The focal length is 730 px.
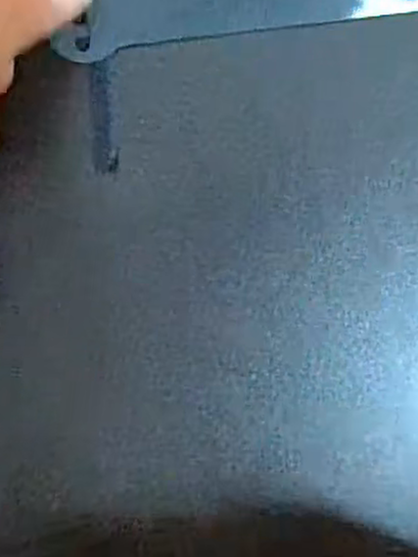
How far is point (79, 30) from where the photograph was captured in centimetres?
25.3

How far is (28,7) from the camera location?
220 mm

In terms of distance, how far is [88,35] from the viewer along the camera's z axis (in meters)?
0.26

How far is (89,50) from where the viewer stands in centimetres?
25.5

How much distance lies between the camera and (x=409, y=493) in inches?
12.01
